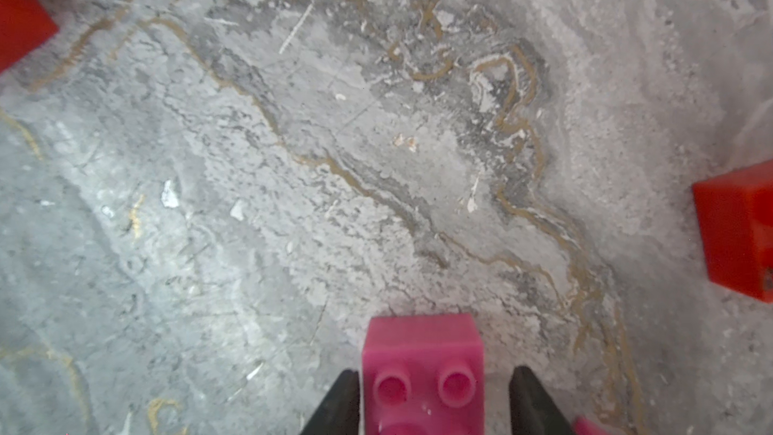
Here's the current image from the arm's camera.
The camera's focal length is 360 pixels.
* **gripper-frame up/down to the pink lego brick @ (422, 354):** Up 0.011 m
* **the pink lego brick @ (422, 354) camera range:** 0.092 m
